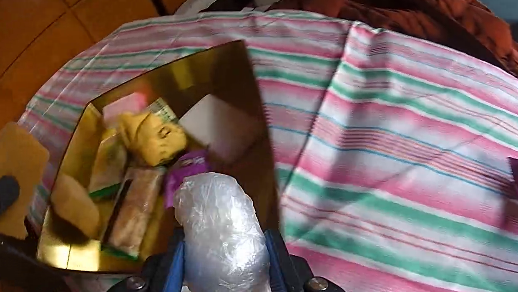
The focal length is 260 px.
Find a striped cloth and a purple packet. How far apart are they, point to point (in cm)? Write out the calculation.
Striped cloth: at (393, 133), depth ≈ 22.4 cm
Purple packet: at (192, 163), depth ≈ 24.2 cm
Gap across the image ≈ 20.9 cm
Depth gap = 24.2 − 22.4 = 1.8 cm
Total distance = √(gap across the image² + depth gap²) = √(20.9² + 1.8²) = 21.0 cm
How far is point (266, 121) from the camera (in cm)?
22.0
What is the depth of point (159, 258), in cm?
9.8
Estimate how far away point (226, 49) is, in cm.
32.2
